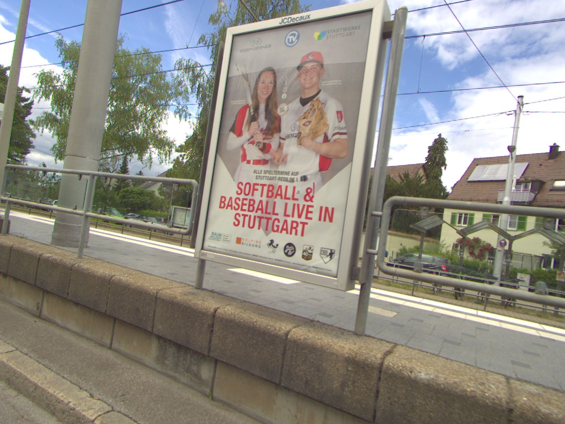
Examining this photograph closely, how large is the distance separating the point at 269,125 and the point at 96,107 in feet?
9.76

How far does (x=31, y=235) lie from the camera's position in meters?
4.96

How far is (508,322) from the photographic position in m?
8.99

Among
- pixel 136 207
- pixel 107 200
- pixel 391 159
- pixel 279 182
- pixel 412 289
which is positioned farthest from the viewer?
pixel 136 207

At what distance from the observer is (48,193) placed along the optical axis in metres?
27.1

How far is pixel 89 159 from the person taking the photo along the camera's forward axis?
441cm

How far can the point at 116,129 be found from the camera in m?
26.3

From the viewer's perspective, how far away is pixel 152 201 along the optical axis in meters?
50.6

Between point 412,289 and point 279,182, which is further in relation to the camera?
point 412,289

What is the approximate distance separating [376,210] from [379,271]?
0.39 meters

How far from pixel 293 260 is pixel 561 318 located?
13343mm

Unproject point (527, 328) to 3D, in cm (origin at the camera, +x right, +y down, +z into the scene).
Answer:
(615, 282, 878)

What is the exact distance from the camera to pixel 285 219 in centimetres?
251

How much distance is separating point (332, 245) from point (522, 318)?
10.3m

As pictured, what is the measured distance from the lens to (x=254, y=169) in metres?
2.67

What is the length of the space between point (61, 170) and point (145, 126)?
85.4 feet

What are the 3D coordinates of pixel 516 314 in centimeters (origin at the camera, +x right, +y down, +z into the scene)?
(708, 299, 1058)

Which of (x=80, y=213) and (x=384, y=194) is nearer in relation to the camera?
(x=384, y=194)

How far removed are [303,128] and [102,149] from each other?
3263mm

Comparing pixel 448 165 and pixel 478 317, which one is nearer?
pixel 478 317

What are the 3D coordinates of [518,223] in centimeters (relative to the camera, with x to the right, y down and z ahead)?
(1976, 97, 2955)

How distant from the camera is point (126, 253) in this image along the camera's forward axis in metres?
4.62

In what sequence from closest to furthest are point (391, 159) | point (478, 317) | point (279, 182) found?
point (391, 159), point (279, 182), point (478, 317)
